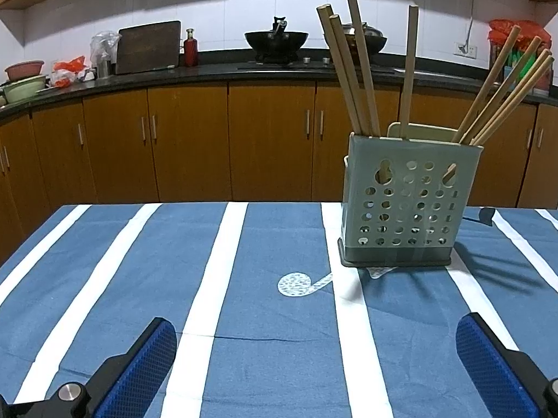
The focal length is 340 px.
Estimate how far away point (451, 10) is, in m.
1.68
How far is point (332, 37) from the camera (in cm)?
21.9
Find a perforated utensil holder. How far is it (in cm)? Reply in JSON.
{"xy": [407, 190], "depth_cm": 32.2}
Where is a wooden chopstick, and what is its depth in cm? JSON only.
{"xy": [325, 11], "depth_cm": 20.5}
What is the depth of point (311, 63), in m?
1.47
